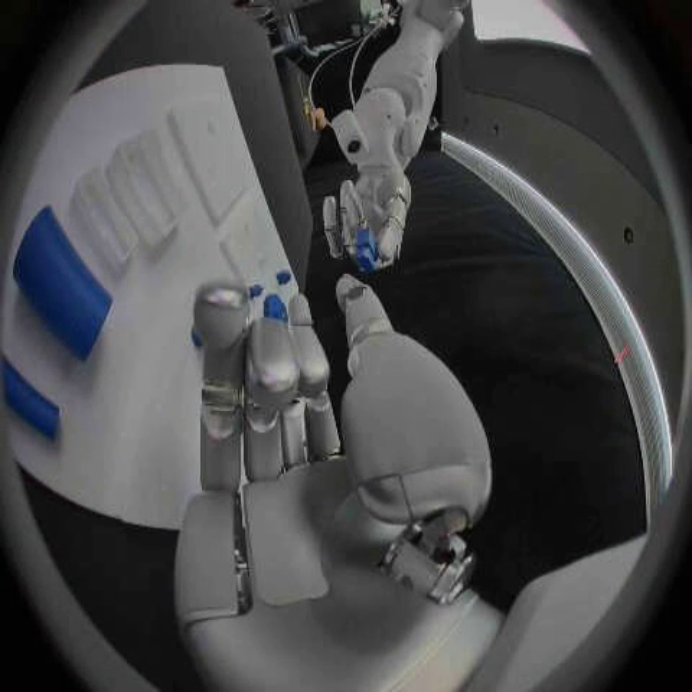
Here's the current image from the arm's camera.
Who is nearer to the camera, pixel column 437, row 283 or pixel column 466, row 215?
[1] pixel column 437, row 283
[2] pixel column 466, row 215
1
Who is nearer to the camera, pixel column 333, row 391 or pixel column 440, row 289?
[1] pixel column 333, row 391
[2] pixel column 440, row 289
1
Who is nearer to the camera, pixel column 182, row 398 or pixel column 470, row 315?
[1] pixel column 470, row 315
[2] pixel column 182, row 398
2
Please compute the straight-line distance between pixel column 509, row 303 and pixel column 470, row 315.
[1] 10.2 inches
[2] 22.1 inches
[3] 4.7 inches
1
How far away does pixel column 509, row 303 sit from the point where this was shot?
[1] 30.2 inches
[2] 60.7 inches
1
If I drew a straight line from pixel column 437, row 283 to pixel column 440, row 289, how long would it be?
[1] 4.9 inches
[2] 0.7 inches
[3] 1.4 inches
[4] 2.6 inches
3
